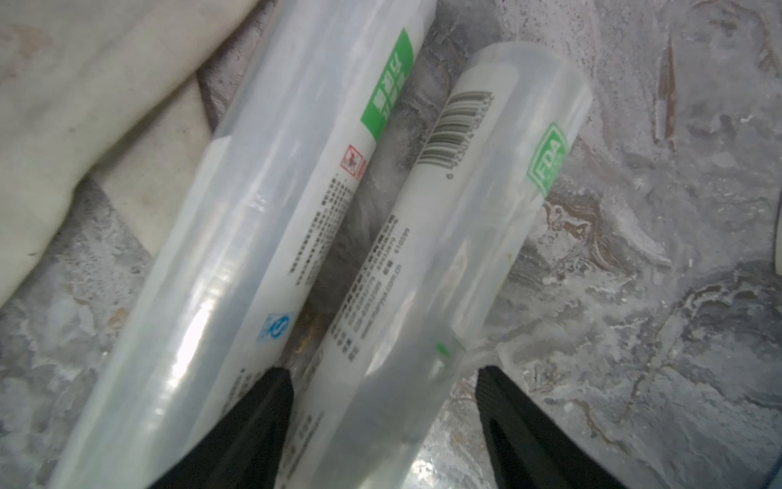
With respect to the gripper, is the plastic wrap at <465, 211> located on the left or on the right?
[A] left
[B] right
B
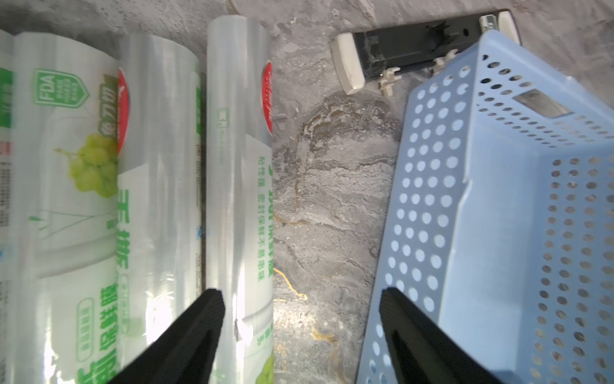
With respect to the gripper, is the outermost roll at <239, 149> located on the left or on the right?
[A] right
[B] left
B
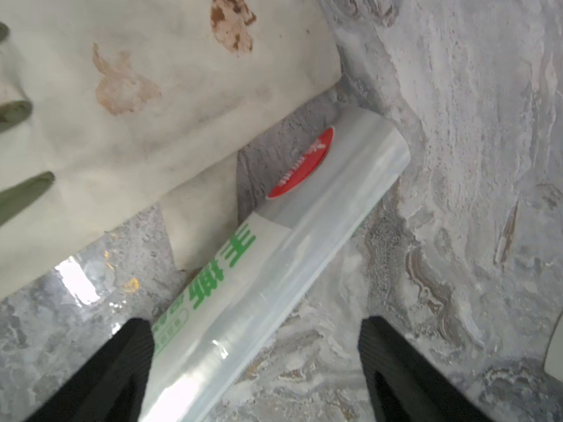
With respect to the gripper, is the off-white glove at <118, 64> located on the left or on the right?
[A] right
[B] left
B
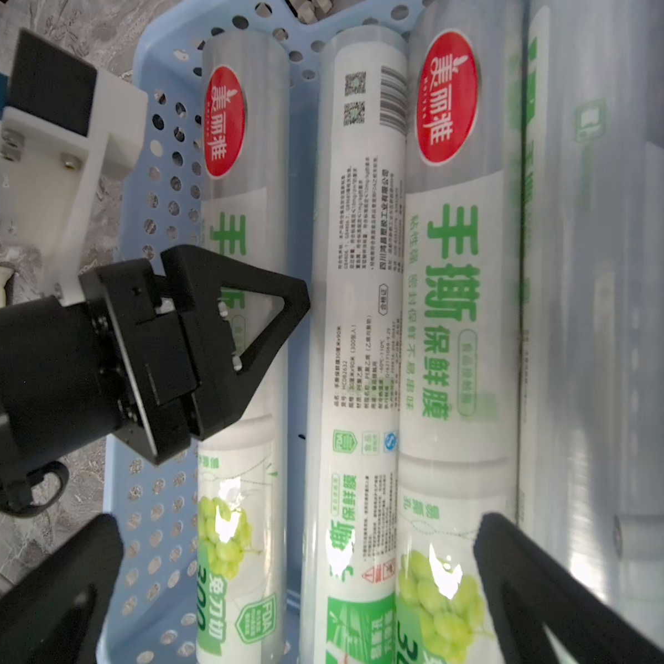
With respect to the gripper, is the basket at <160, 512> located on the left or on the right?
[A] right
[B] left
B
